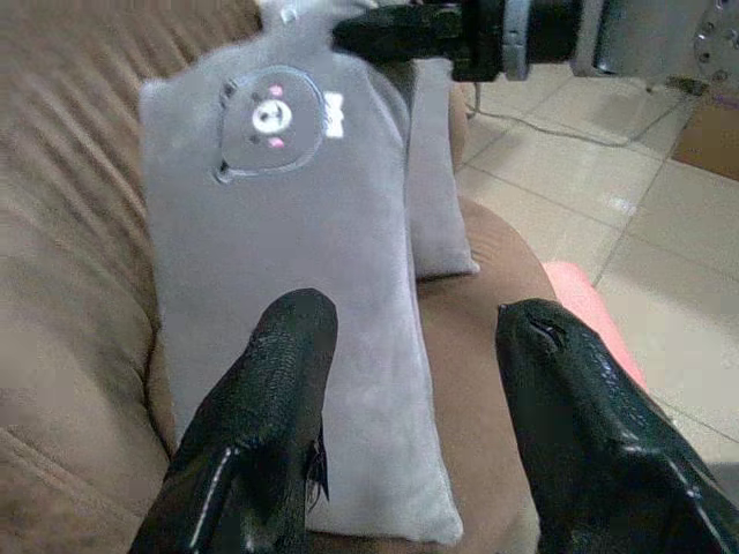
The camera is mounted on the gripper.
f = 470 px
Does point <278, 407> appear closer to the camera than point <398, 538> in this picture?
Yes
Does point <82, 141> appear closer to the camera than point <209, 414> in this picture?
No
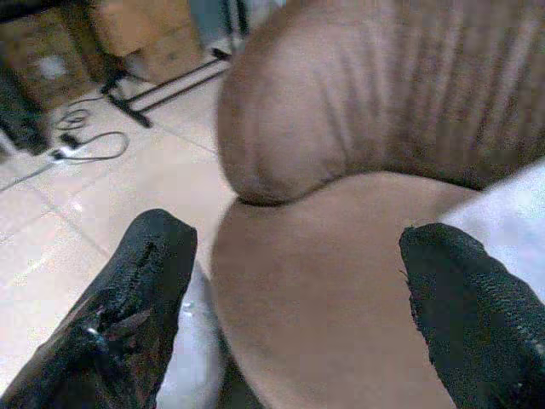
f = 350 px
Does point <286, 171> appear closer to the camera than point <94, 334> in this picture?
No
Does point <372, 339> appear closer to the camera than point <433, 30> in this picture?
Yes
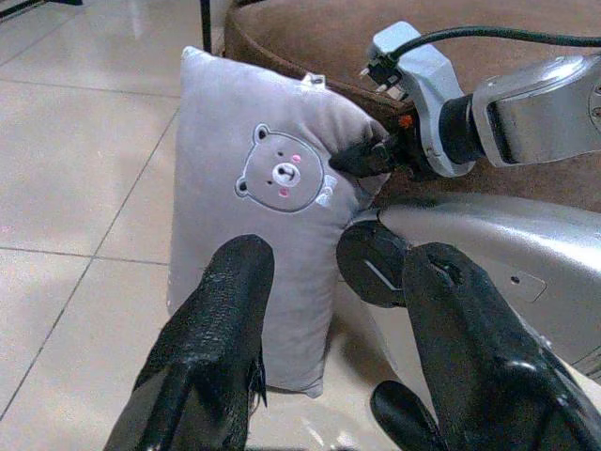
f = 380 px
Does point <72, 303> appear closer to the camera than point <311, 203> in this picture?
No
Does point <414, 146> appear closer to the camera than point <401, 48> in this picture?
No
